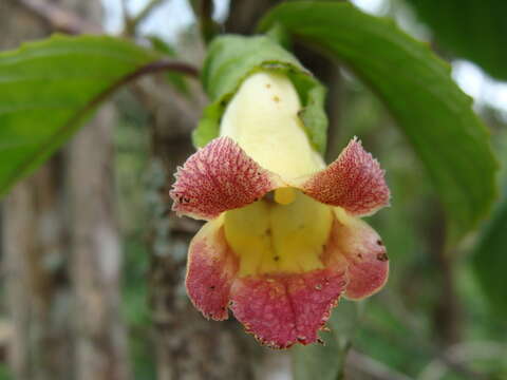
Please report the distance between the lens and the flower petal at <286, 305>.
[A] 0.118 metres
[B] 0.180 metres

[A]

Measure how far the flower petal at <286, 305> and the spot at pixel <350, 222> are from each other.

0.016 metres

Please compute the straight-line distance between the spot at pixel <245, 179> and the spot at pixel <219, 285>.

0.018 metres

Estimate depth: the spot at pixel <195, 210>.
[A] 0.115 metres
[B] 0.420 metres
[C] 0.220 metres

[A]

